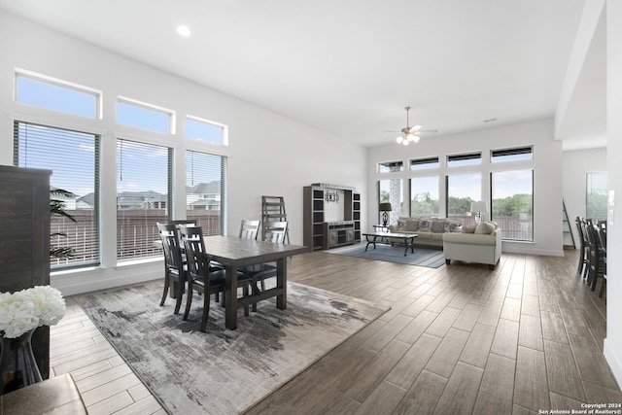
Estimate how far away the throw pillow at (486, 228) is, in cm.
502.7
